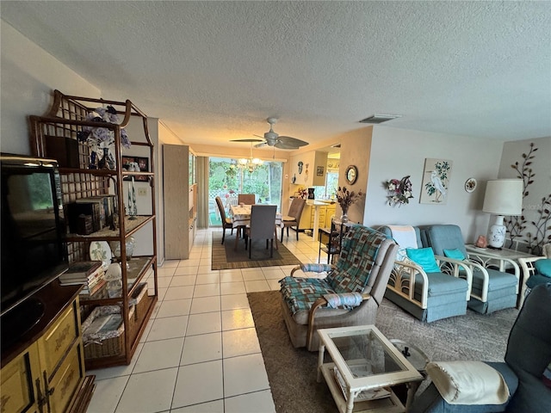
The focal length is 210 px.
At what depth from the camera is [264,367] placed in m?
1.65

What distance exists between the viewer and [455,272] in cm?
259

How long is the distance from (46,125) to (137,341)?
177cm

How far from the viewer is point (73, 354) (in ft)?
4.14

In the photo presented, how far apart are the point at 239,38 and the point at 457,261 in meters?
3.17

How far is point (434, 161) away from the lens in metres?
3.32

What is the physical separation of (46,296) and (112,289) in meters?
0.58

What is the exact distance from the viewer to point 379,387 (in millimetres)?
1155

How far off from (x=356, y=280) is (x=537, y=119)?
9.10 ft

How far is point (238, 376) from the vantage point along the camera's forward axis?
1575 mm

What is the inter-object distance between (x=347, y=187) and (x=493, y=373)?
2899 millimetres

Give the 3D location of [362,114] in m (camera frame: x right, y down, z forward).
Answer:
(1.06, -1.12, 2.61)

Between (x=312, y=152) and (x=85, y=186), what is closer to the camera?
(x=85, y=186)

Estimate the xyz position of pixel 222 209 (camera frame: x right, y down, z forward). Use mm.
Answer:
(-1118, 64, 4523)

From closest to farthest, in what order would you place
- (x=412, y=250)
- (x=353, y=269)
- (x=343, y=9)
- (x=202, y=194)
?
(x=343, y=9)
(x=353, y=269)
(x=412, y=250)
(x=202, y=194)

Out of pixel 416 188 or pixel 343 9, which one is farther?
pixel 416 188

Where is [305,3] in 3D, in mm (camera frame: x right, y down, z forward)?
(136, -928, 980)

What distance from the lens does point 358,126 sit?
10.6 feet

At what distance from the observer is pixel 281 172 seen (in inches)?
264

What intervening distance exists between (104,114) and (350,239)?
2.35 meters

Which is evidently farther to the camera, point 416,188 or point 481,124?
point 416,188

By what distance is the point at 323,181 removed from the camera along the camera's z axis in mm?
5203

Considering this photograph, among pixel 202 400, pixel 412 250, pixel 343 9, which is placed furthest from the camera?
pixel 412 250
